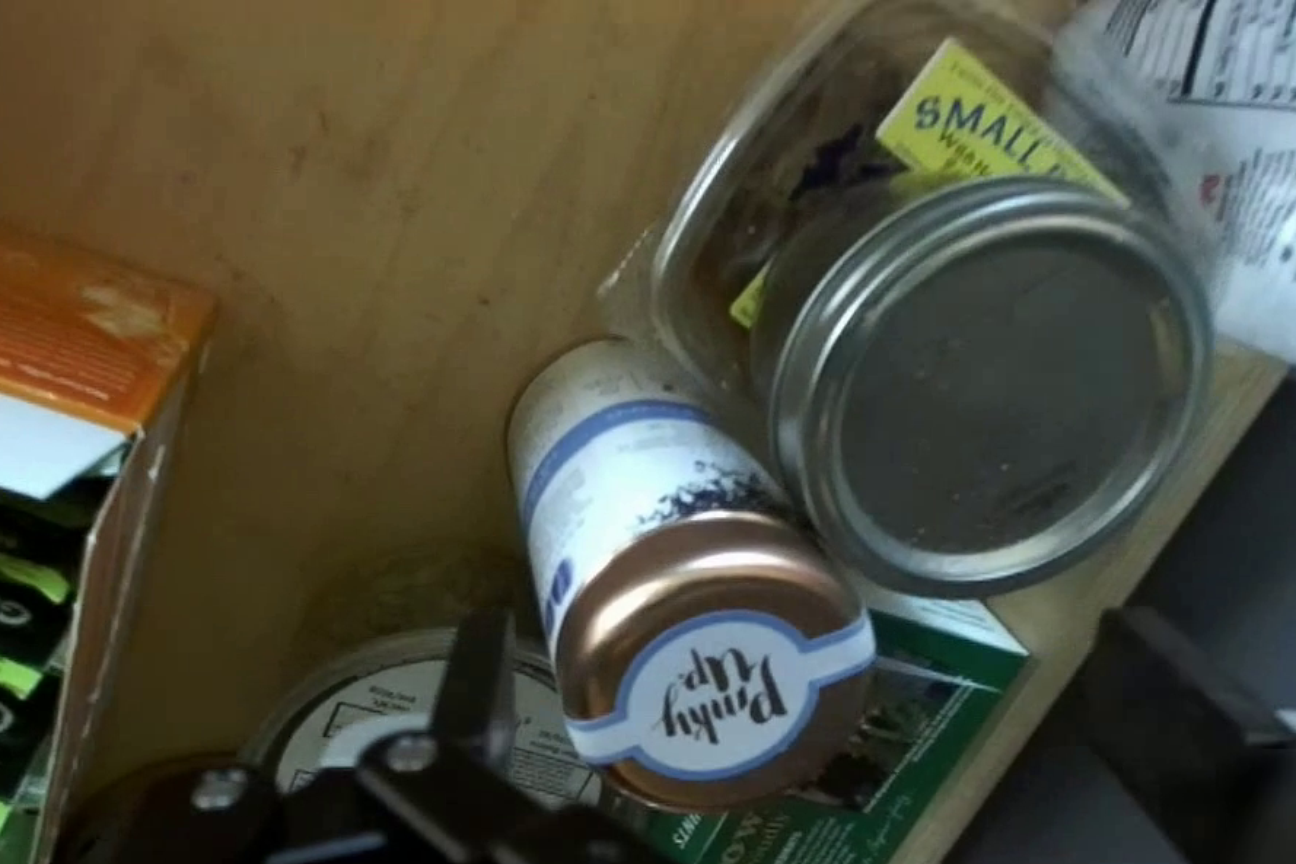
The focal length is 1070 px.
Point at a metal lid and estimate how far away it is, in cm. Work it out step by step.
Position in the image: (997, 330)
Edges: (771, 428), (1212, 342)
Apparent size = √((1212 − 771)² + (428 − 342)²) = 449 px
Actual size ≈ 8.9 cm
Depth = focal length × actual size ÷ apparent size = 1070 × 8.9 ÷ 449 = 21.2 cm
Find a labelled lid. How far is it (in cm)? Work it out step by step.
Position in the image: (712, 646)
Edges: (562, 696), (869, 626)
Apparent size = √((869 − 562)² + (696 − 626)²) = 315 px
Actual size ≈ 6.4 cm
Depth = focal length × actual size ÷ apparent size = 1070 × 6.4 ÷ 315 = 21.7 cm
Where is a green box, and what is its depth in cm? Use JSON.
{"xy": [952, 657], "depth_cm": 29.4}
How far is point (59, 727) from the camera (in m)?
0.20
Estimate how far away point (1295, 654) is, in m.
0.27
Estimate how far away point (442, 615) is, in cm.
35.5
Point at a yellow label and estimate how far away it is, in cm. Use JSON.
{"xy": [965, 133], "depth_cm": 24.9}
